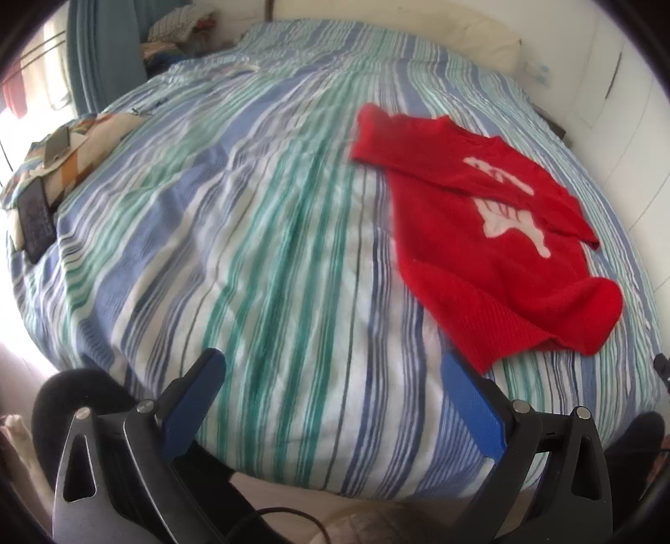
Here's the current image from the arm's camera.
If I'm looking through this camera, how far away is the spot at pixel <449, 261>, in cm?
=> About 21.9 centimeters.
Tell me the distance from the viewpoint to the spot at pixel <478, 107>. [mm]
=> 568 millimeters.
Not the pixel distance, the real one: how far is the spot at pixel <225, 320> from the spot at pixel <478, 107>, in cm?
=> Roughly 86.3 centimeters.
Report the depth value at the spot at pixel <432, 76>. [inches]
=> Its depth is about 30.7 inches.
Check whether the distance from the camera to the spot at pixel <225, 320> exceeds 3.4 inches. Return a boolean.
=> true
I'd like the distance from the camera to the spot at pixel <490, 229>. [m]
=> 0.250 meters.
